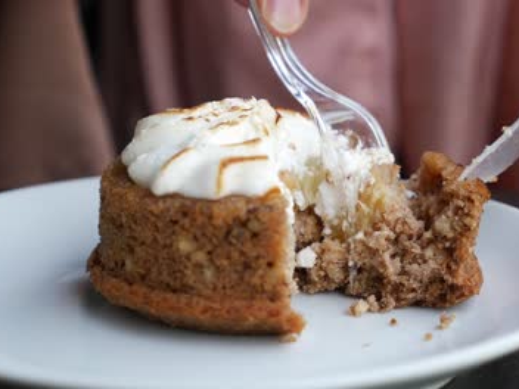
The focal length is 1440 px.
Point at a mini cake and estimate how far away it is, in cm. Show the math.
Location: (274, 223)
Edges: (100, 214), (475, 232)
Apparent size = √((475 − 100)² + (232 − 214)²) = 375 px
True size ≈ 9.8 cm
Distance = focal length × true size / apparent size = 1440 × 9.8 / 375 = 37.6 cm
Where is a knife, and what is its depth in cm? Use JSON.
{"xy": [515, 137], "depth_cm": 39.3}
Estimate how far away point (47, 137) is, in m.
0.561
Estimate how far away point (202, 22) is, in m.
0.530
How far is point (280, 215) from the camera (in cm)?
35.1
